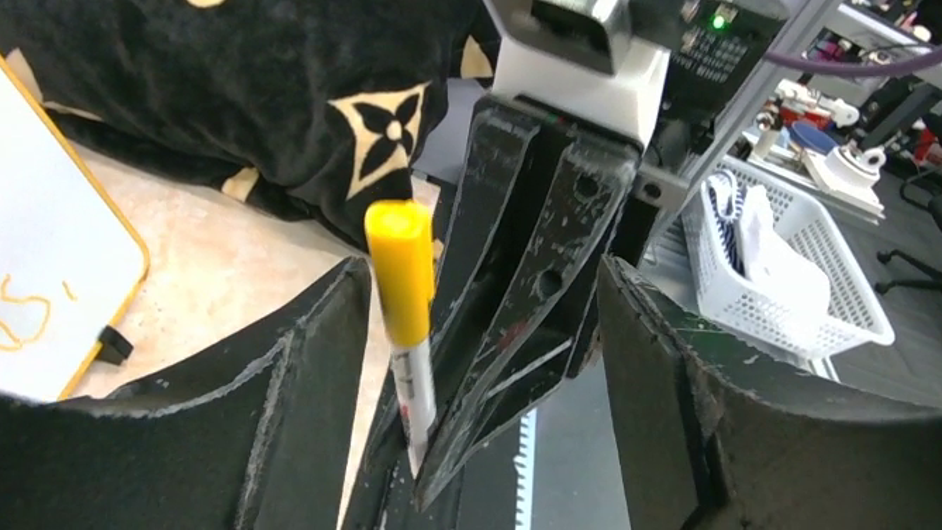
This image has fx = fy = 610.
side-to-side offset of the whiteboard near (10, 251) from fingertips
13 in left.
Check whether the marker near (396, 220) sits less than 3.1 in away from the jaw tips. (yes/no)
Yes.
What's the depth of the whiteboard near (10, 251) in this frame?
16 in.
